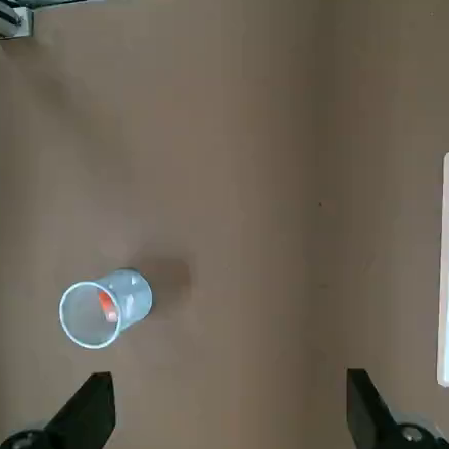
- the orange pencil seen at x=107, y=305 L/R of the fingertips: Left.
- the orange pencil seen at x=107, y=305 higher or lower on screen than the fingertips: Higher.
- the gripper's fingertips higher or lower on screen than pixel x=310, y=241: Lower.
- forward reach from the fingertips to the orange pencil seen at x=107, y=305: 15 inches.
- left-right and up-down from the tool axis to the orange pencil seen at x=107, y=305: Left: 8 inches, down: 4 inches.
